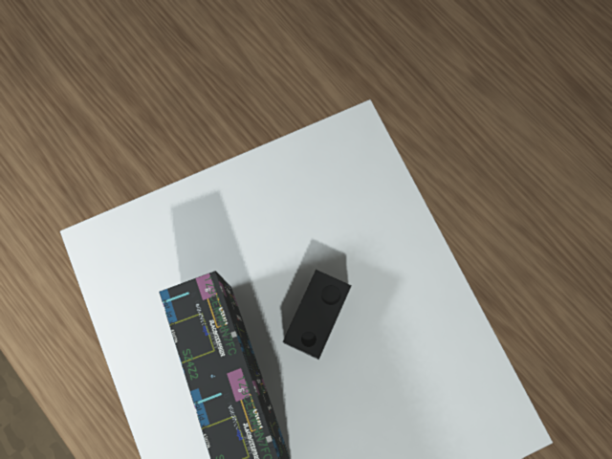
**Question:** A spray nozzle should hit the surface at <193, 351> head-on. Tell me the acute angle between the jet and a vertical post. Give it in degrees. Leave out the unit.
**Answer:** 0

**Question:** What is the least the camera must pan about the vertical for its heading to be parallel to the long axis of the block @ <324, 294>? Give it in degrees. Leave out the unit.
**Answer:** 26

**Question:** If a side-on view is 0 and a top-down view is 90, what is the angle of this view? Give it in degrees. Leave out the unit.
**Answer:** 76

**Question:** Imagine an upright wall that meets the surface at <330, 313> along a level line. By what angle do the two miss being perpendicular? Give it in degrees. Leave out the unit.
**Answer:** 0

